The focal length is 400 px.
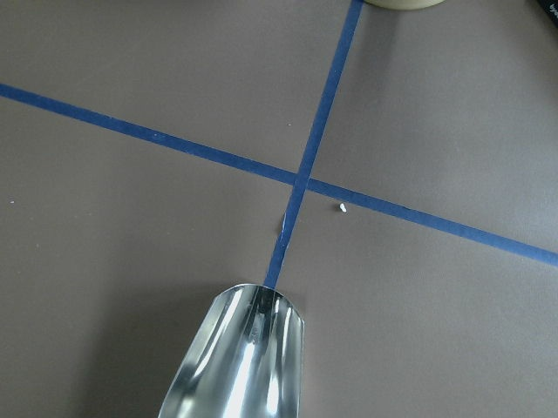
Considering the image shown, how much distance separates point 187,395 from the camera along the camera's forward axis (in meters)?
0.290

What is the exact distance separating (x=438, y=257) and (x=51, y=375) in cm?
32.2

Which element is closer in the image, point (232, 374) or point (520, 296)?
point (232, 374)

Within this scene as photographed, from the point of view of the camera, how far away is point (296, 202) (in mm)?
325

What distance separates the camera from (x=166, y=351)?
31.9 centimetres

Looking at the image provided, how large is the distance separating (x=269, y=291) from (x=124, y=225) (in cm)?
12.7

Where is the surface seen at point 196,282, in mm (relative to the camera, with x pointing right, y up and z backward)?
(-66, -60, -321)

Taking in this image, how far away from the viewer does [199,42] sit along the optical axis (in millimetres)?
326

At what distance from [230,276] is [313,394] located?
0.115 meters

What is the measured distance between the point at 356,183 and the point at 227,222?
0.109 meters

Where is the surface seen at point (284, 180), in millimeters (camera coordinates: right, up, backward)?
(4, 22, -325)

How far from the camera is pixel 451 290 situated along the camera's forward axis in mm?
326

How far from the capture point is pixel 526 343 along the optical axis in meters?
0.327

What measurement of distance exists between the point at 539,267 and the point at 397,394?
6.10 inches

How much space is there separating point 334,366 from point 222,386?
0.090 metres

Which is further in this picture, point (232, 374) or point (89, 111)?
point (89, 111)

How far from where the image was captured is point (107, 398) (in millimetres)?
316

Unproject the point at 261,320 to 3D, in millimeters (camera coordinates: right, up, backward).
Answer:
(-14, -86, -309)

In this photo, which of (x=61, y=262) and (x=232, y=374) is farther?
(x=61, y=262)

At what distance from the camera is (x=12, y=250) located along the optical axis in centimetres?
31.8

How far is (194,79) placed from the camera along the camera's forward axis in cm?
32.5
